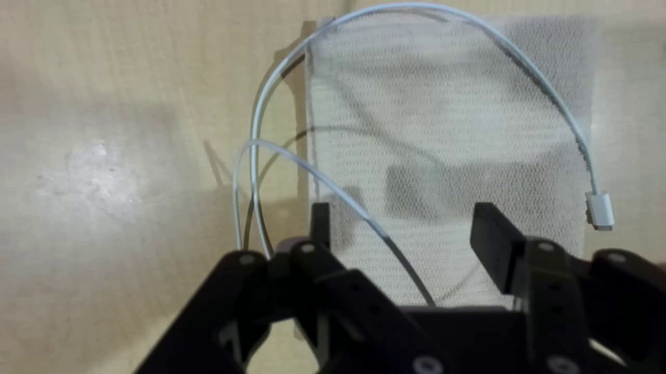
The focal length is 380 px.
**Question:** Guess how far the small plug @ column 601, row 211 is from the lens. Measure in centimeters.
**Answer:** That's 25.4 centimeters.

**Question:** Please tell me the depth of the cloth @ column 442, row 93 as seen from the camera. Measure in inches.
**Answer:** Estimated at 9.5 inches.

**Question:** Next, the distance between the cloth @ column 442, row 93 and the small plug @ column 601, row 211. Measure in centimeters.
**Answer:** I get 13.3 centimeters.

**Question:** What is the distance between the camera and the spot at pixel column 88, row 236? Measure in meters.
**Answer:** It's roughly 0.255 meters from the lens.

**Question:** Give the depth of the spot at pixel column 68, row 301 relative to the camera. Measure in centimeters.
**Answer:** The spot at pixel column 68, row 301 sits about 26.0 centimeters away.

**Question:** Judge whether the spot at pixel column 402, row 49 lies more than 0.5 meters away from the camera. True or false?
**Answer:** False

